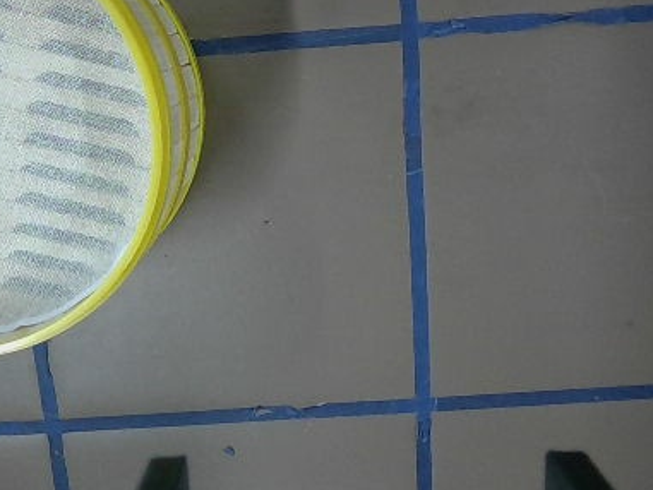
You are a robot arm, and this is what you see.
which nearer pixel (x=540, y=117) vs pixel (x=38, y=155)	pixel (x=38, y=155)
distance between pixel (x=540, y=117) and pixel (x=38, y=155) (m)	0.288
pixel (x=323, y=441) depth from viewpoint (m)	0.537
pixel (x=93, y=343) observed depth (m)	0.518
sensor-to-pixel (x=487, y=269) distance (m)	0.506
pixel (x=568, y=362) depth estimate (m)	0.523
